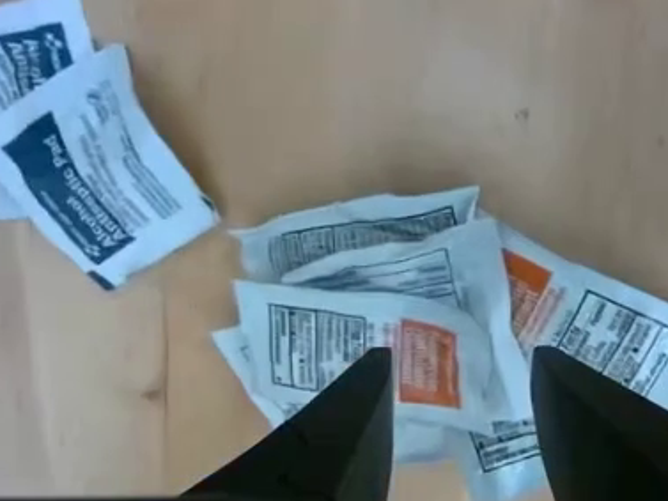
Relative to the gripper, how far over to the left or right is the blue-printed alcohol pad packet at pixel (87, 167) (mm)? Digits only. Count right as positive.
-93
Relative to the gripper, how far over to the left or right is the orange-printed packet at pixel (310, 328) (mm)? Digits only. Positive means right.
-38
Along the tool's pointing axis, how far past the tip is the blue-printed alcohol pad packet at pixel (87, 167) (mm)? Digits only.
47
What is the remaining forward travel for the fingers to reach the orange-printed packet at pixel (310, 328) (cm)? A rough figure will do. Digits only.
3
